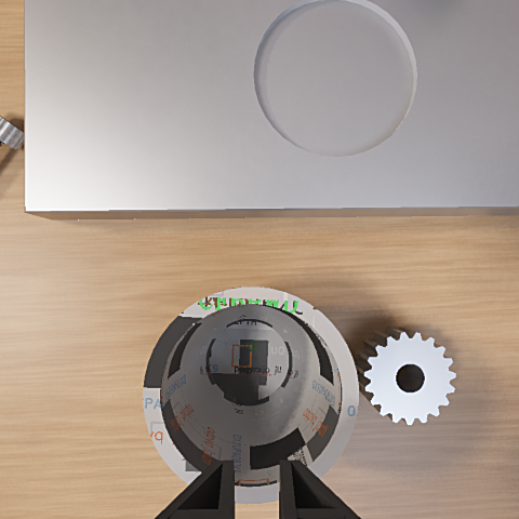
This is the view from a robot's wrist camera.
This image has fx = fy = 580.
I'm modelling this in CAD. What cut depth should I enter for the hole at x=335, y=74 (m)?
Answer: 0.004
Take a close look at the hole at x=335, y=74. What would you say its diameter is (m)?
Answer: 0.048
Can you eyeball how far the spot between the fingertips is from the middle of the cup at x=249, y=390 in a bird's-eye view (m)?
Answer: 0.010
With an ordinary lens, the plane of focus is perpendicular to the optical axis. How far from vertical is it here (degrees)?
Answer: 88
